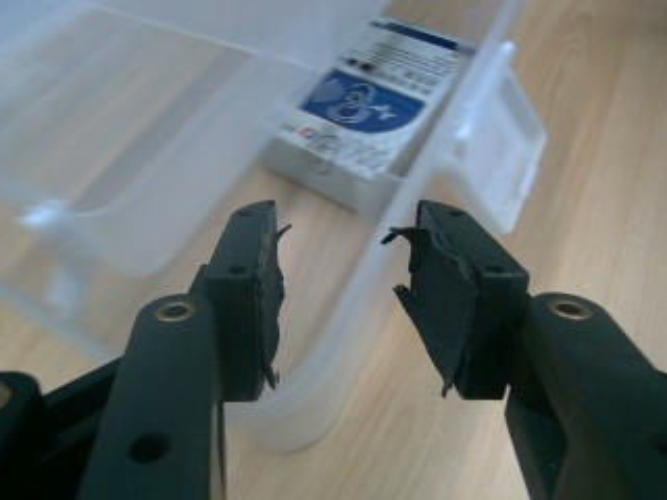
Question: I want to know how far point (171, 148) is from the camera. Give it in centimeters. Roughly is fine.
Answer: 31 cm

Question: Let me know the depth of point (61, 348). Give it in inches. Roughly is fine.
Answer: 9 in

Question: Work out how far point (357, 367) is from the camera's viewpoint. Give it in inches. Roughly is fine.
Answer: 9 in

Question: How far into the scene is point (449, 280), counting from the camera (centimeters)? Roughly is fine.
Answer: 9 cm

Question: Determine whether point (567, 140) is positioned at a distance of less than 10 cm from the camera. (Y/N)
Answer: N

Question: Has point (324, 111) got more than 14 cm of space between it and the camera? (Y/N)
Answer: Y

